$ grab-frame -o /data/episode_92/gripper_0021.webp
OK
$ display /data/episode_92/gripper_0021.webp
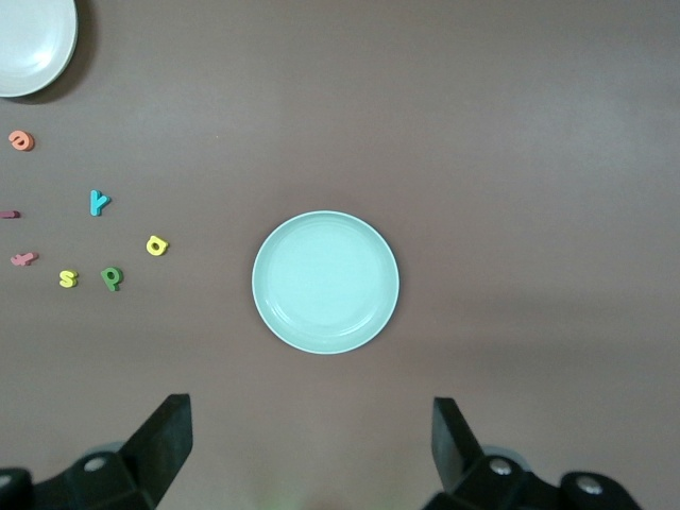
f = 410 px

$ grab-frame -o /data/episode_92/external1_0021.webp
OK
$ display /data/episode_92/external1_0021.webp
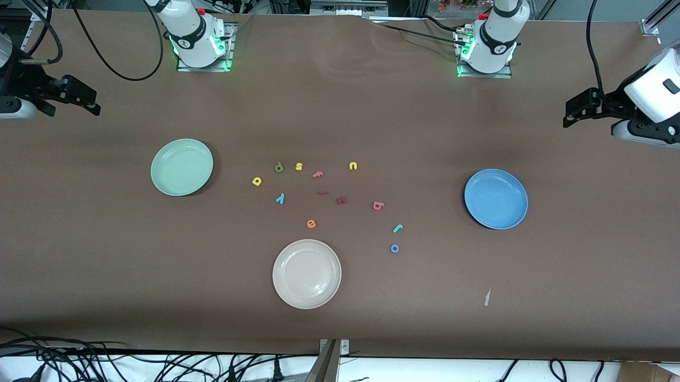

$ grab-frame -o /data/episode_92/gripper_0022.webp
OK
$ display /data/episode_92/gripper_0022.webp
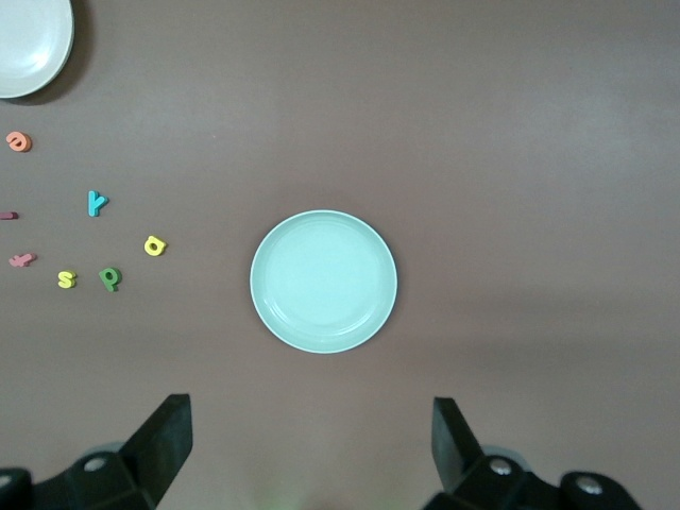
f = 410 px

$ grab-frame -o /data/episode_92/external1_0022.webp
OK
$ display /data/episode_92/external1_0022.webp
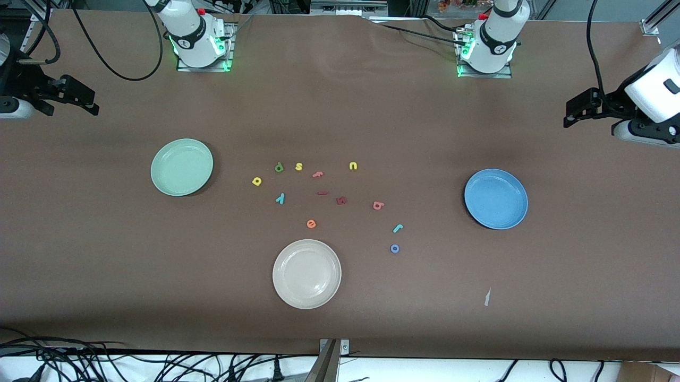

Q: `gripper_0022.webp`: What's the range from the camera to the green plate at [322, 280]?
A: 0.573 m.
